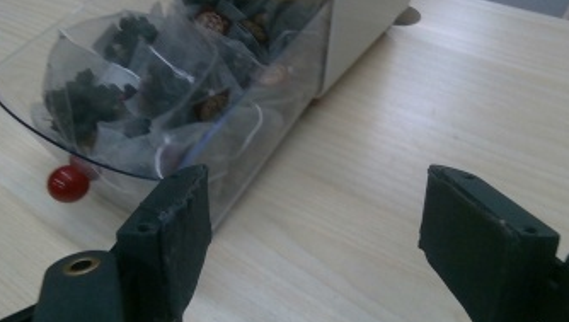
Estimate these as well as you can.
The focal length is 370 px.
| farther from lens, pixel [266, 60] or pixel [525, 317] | pixel [266, 60] |
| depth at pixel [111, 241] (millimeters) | 186 |
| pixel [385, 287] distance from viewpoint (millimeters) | 175 |
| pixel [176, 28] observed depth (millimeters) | 208 |
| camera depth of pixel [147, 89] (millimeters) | 195 |
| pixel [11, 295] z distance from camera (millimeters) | 166 |
